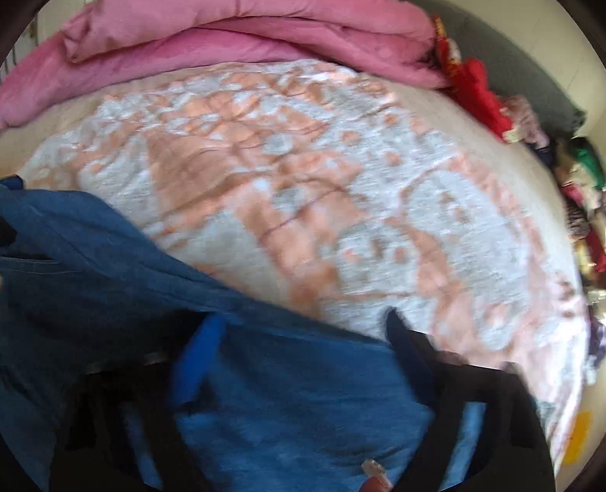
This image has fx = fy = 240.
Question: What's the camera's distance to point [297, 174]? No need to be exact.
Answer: Looks like 166 mm.

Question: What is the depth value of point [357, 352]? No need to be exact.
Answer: Estimated at 111 mm.

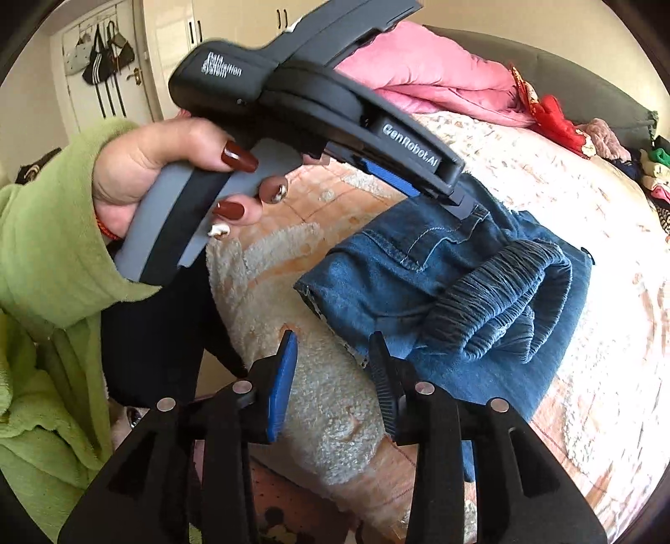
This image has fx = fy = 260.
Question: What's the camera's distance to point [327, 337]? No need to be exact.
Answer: Looks like 189 mm.

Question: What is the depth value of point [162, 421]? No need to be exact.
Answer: Estimated at 56 mm.

